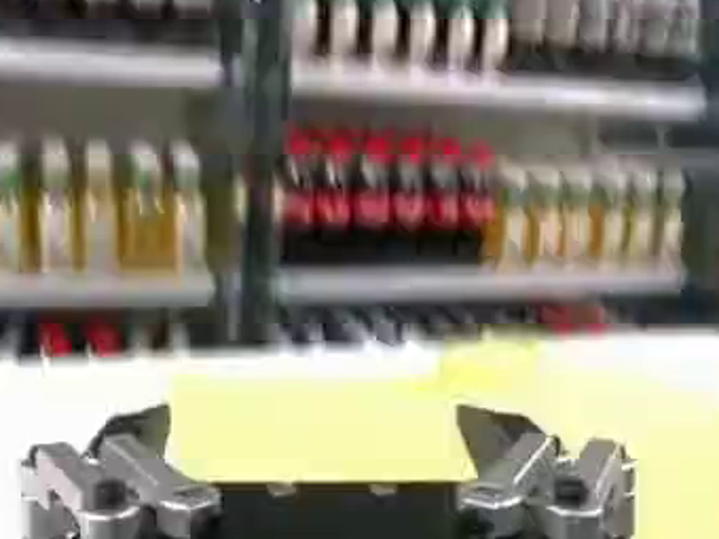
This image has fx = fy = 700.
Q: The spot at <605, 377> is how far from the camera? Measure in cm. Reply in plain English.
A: That's 60.2 cm.
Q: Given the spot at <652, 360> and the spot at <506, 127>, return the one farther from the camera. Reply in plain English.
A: The spot at <506, 127>, I'd say.
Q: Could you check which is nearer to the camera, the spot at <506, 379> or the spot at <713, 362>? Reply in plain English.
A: The spot at <506, 379>, it seems.
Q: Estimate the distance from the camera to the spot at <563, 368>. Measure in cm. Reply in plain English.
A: I'd estimate 61.1 cm.
